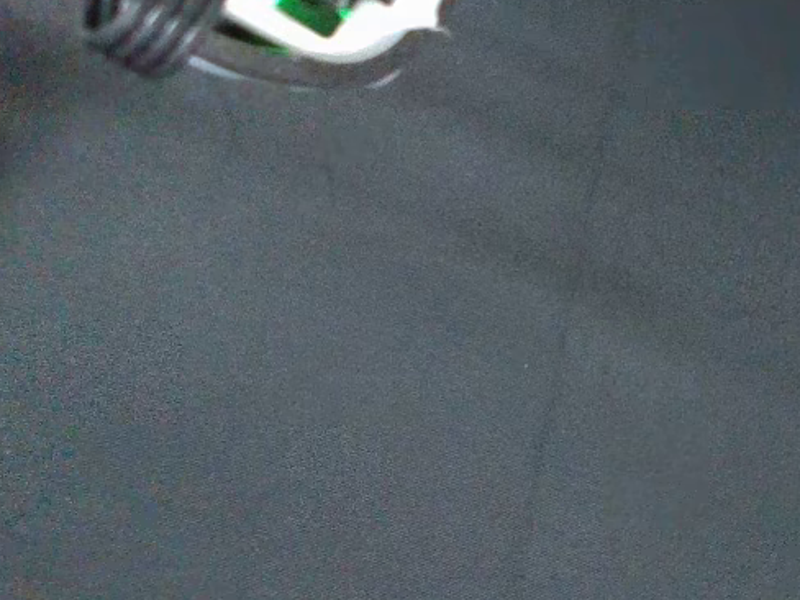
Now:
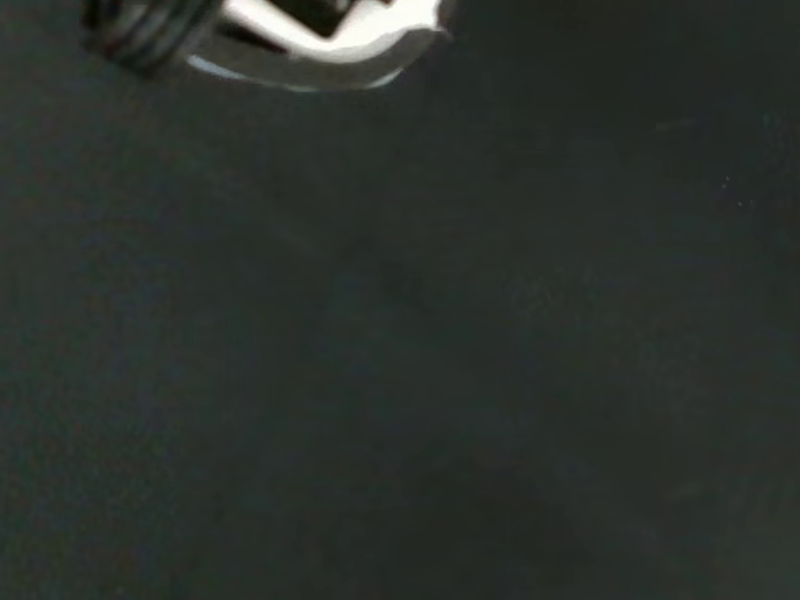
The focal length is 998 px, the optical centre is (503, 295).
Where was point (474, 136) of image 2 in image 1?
[671, 140]
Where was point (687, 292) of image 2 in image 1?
out of view
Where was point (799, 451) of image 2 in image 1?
out of view
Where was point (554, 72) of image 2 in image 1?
[738, 56]
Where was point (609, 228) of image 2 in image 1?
out of view
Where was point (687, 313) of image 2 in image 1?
out of view
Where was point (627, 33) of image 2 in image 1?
out of view
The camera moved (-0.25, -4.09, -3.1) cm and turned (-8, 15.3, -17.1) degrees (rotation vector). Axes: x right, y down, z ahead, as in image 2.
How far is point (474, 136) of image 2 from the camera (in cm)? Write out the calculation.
Match in image 1: (671, 140)
Lens distortion: small
Corrected for the turn = (671, 140) rotated by (8, -15.3, 17.1) degrees = (467, 16)
Disparity in y = 16 − 136 = -120 px
Pixels from centre = 16 − 295 = -279 px
Depth = (focal length × move down − pixels from centre × move ahead) ÷ disparity = (998 × (-4.09) − (-279) × (-3.1)) ÷ (-120) = (-4081.82 − 864.9) ÷ (-120) = -4946.72 ÷ (-120) = 41.2 cm
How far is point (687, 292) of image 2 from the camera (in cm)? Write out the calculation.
Match in image 1: out of view, so can't triangulate
Estimated depth ≈ 49.1 cm
